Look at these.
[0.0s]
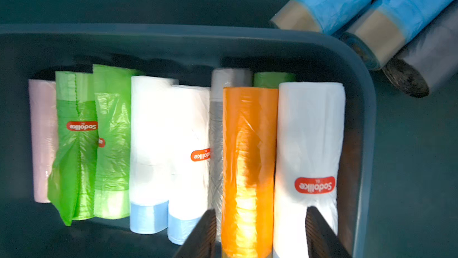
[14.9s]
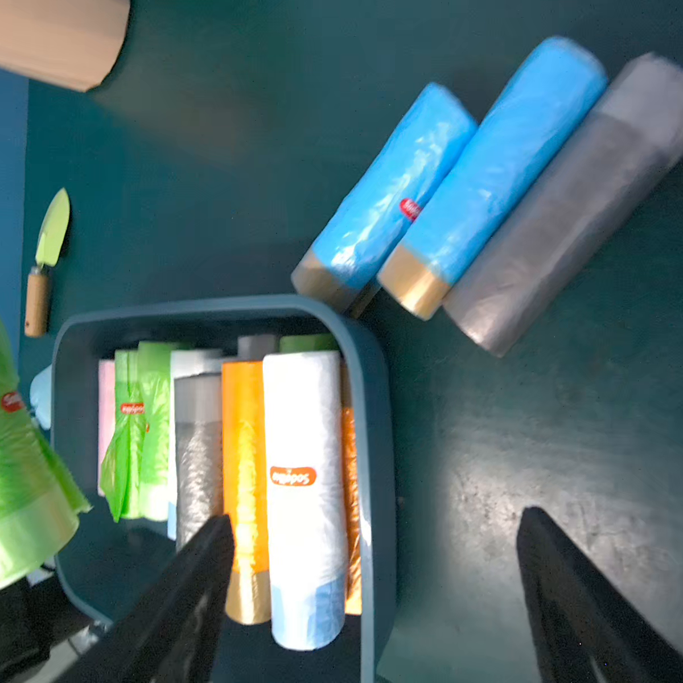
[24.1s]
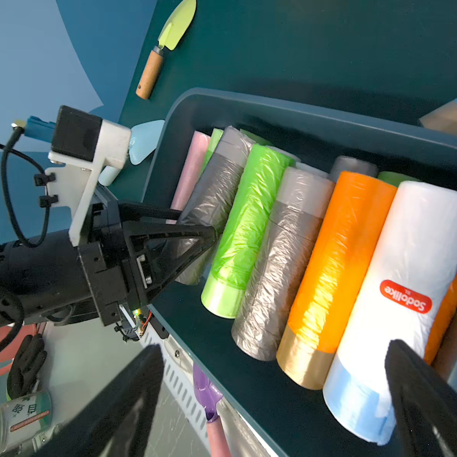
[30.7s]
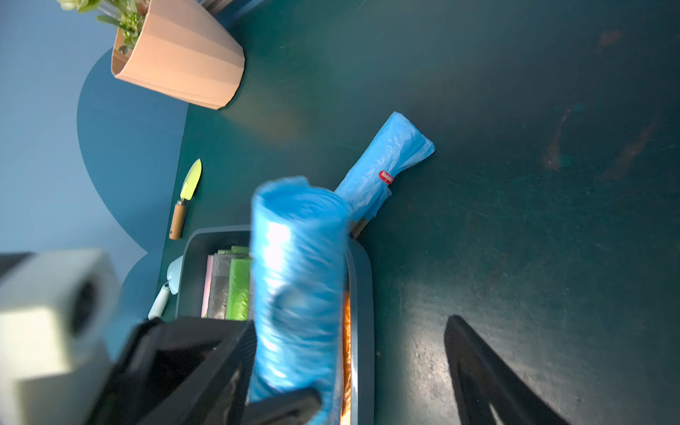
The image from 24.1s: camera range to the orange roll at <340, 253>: 18 cm
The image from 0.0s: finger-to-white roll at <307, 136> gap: 6 cm
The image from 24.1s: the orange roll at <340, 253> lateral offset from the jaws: right 5 cm
